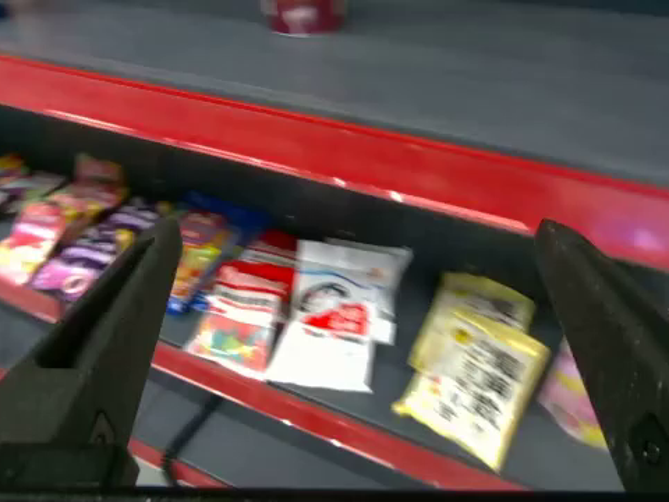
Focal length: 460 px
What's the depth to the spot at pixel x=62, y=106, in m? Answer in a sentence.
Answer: The camera is 0.382 m from the spot at pixel x=62, y=106.
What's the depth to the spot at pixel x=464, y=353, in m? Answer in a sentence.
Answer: The camera is 0.636 m from the spot at pixel x=464, y=353.
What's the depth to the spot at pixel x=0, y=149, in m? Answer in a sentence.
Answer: The camera is 1.066 m from the spot at pixel x=0, y=149.
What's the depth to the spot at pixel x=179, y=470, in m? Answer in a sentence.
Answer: The camera is 0.951 m from the spot at pixel x=179, y=470.
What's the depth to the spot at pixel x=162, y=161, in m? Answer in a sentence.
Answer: The camera is 0.869 m from the spot at pixel x=162, y=161.
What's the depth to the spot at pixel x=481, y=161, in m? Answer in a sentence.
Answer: The camera is 0.271 m from the spot at pixel x=481, y=161.
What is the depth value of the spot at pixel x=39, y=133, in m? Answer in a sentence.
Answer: I'd estimate 0.965 m.
